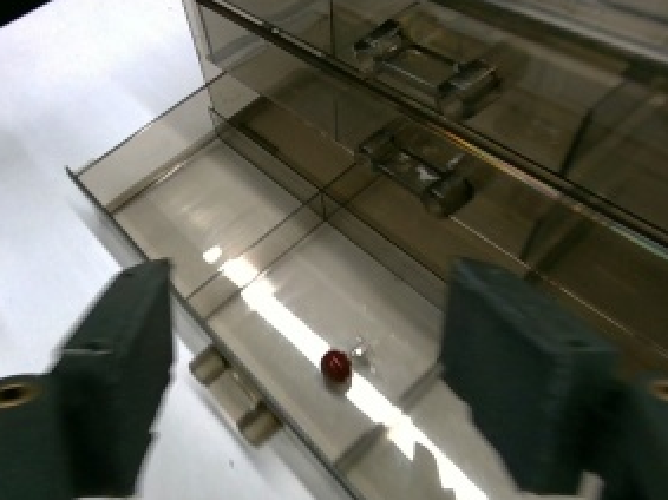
I'd like the distance from the camera to pixel 466,241.
Answer:
16.4 cm or so.
Ranking pixel 270,218 and the drawer handle at 232,397 by distance from the camera, which comes out farther?
Answer:
Pixel 270,218 is the more distant one.
In terms of distance from the camera, by what margin does the small red bead at 334,364 exceed pixel 570,449?
Answer:
Roughly 9.3 cm farther from the camera.
Of the two, pixel 560,262 and pixel 34,163, which is closest to the camera?
Answer:
The nearer one is pixel 560,262.
camera to pixel 265,354 distance pls
Answer:
It's about 17.5 cm away.
distance from camera to pixel 3,147?
Answer:
I'd estimate 25.1 cm.
